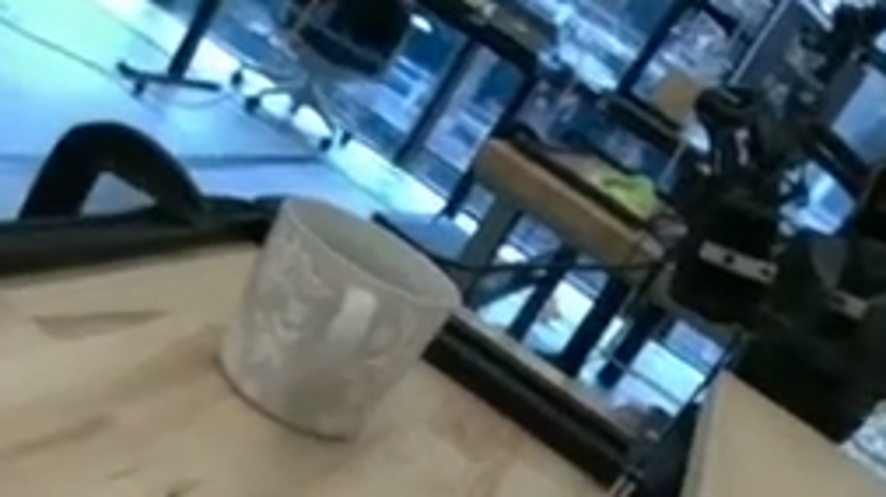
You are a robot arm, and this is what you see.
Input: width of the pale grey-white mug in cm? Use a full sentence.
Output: Measured across, the pale grey-white mug comes to 9.4 cm.
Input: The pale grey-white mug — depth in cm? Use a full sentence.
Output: The range from the camera to the pale grey-white mug is 54.1 cm.
